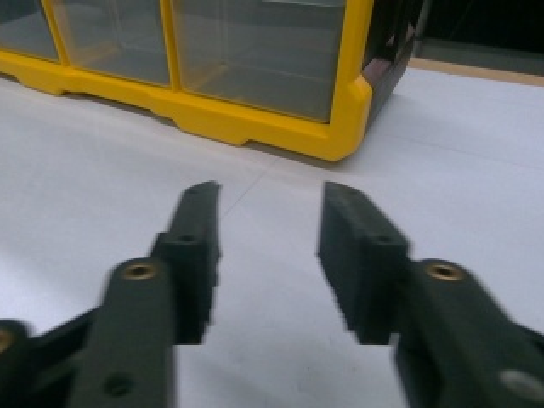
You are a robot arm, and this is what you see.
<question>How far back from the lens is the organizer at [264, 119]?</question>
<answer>232 millimeters.</answer>
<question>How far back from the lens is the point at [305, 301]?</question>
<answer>160 millimeters.</answer>
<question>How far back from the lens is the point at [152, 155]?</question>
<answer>246 millimeters.</answer>
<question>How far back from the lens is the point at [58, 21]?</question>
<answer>276 millimeters.</answer>
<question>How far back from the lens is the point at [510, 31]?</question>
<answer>1359 millimeters.</answer>
